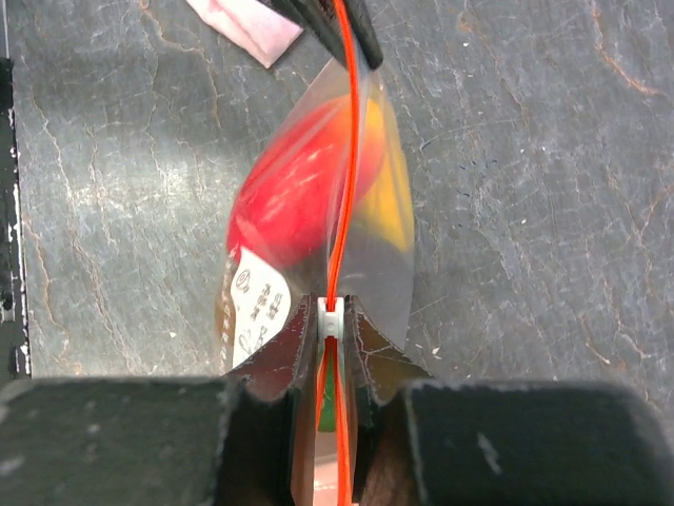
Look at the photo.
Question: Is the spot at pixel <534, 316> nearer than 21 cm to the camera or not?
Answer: no

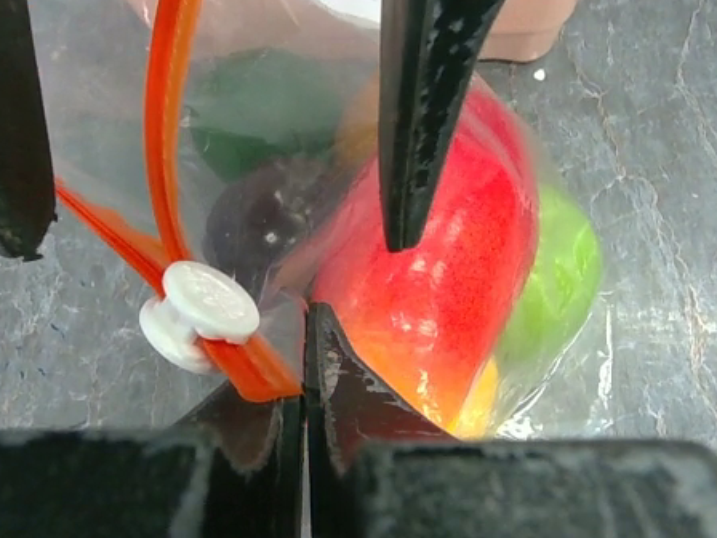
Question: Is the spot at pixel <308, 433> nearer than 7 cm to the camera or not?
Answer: no

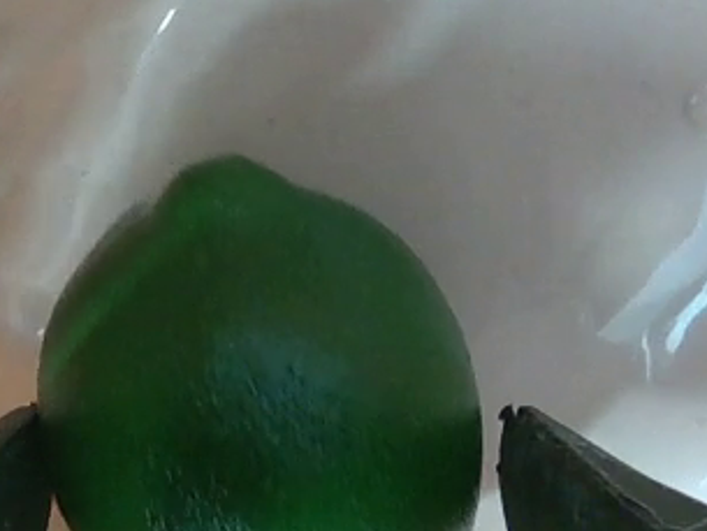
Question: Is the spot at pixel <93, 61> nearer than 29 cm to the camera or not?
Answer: yes

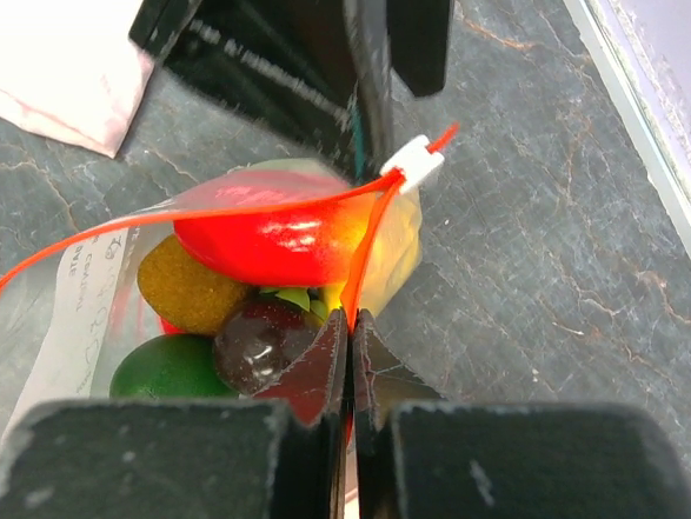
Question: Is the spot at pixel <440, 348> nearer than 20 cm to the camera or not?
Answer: no

